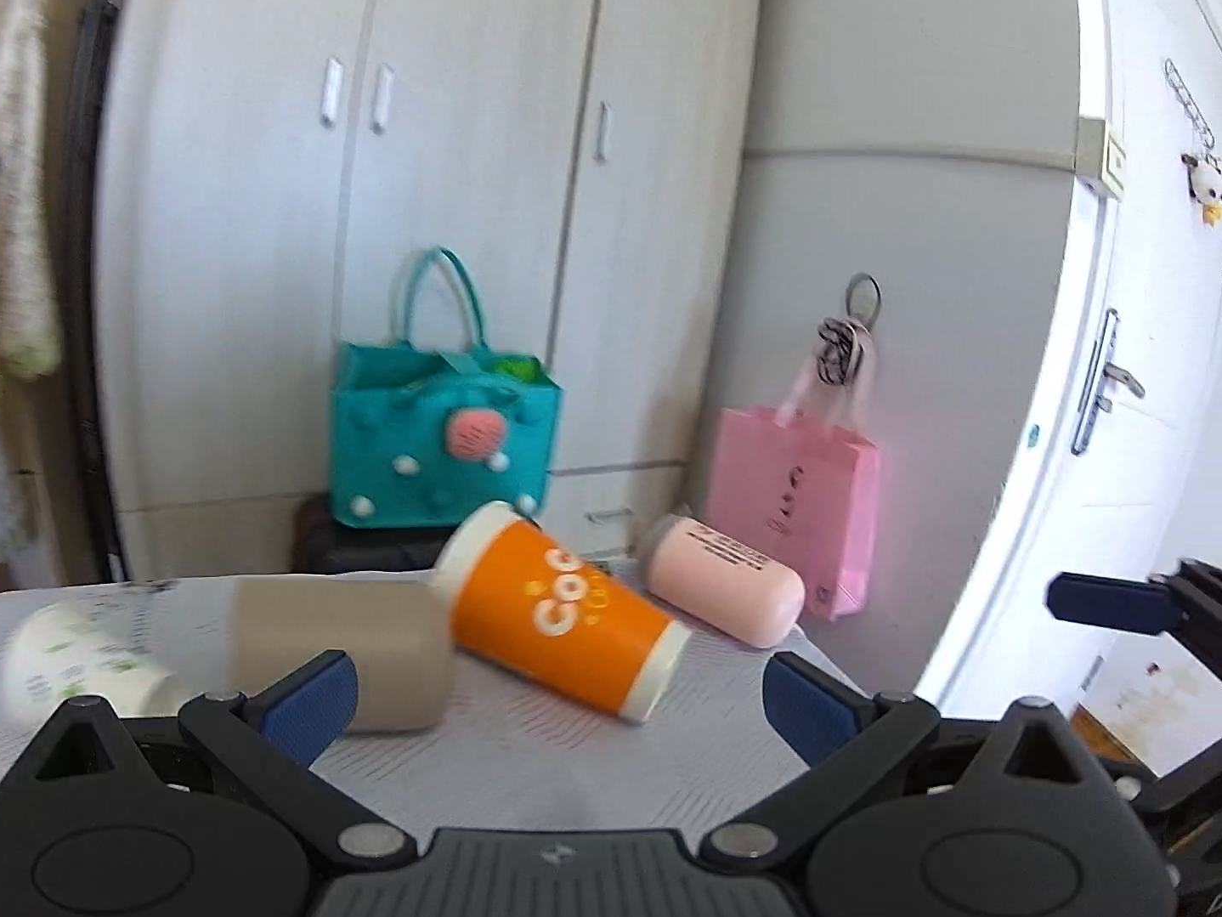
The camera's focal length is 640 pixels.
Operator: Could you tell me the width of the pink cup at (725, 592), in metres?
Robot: 0.061
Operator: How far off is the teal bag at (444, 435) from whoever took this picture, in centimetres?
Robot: 76.8
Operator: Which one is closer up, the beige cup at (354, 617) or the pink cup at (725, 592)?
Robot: beige cup
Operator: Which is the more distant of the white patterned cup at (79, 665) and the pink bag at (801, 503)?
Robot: pink bag
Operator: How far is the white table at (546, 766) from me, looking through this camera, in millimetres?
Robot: 300
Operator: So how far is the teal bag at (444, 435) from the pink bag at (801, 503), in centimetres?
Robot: 52.9
